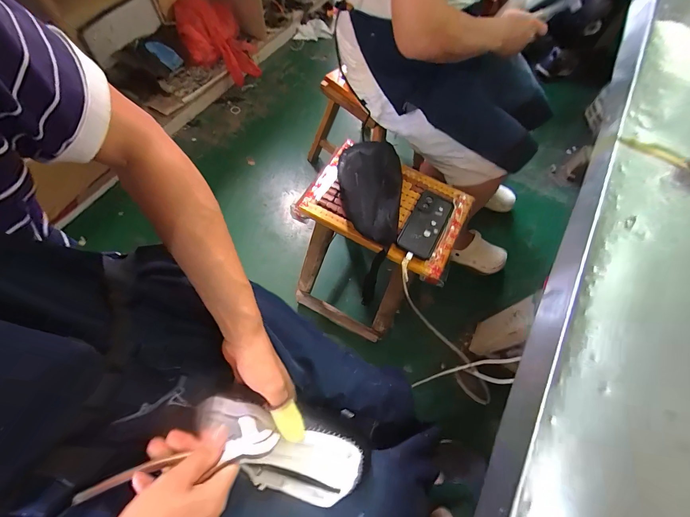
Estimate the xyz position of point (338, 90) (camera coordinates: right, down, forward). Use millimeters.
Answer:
(-20, -501, 927)

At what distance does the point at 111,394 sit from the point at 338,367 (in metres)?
0.28

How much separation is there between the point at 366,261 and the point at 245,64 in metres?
1.10

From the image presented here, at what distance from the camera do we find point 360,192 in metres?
0.70

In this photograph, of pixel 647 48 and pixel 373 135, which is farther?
pixel 373 135

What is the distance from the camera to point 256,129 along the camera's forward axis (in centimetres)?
138.0

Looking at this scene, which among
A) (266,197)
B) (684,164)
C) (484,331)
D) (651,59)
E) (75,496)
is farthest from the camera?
(266,197)

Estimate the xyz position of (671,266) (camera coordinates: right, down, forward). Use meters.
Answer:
(0.441, 0.010, 0.420)

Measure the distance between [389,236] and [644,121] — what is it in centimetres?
47.3

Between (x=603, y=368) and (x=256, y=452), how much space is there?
401 mm

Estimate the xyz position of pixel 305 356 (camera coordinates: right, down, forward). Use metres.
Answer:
(-0.060, 0.147, 0.464)

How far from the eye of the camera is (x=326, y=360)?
1.553 feet

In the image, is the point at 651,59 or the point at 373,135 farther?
the point at 373,135

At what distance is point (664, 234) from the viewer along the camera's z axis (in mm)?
435

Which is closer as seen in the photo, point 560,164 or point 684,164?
point 684,164

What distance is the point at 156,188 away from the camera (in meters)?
0.34

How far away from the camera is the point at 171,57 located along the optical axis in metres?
1.33

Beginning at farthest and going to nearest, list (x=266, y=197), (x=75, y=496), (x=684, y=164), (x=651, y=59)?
(x=266, y=197) > (x=651, y=59) > (x=684, y=164) > (x=75, y=496)

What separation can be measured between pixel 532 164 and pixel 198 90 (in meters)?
1.50

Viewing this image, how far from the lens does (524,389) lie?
0.36 metres

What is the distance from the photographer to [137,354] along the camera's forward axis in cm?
35.2

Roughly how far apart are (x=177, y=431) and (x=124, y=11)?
1.67 meters

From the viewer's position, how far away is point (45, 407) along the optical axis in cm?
28.0
